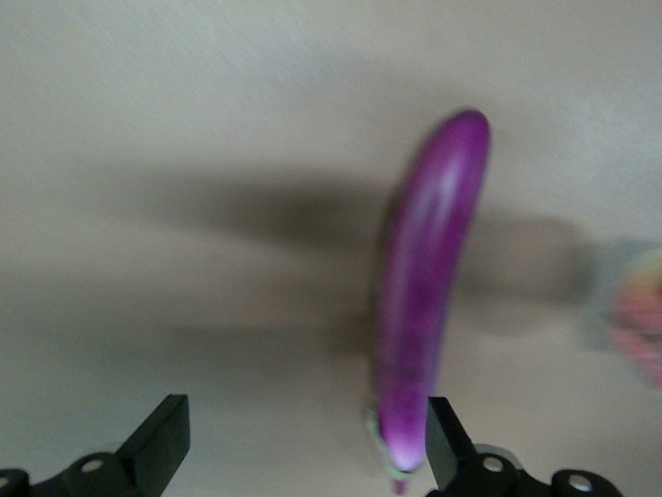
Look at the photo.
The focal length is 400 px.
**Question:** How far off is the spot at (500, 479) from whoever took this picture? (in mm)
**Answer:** 98 millimetres.

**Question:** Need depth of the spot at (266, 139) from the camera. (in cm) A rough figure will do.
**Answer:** 20 centimetres.

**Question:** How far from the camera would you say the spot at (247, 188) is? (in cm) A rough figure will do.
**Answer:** 21 centimetres.

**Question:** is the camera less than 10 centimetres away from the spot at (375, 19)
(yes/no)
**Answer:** No.

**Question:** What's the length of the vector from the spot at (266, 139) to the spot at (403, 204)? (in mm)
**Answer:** 77 millimetres.

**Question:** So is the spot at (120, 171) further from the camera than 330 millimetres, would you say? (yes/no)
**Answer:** No.

